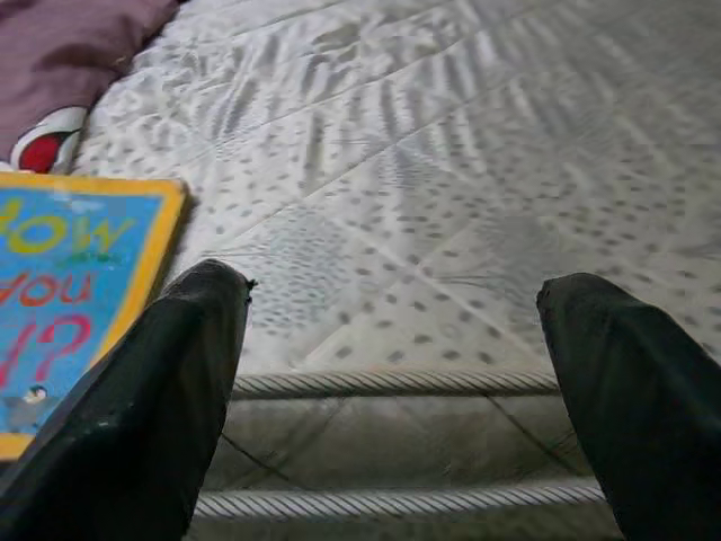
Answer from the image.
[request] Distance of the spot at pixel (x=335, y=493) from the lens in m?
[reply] 0.250 meters
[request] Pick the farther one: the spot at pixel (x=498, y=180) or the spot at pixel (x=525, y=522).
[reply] The spot at pixel (x=498, y=180)
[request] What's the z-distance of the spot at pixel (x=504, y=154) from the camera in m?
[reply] 0.374 meters
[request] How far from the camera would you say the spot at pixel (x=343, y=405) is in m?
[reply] 0.231 meters
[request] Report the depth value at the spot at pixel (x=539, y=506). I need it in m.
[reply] 0.260 meters
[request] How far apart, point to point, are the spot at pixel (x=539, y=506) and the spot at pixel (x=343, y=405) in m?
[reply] 0.131 meters
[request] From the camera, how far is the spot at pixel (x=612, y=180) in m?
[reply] 0.353 meters
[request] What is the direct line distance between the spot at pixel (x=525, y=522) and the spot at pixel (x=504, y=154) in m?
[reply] 0.264 meters
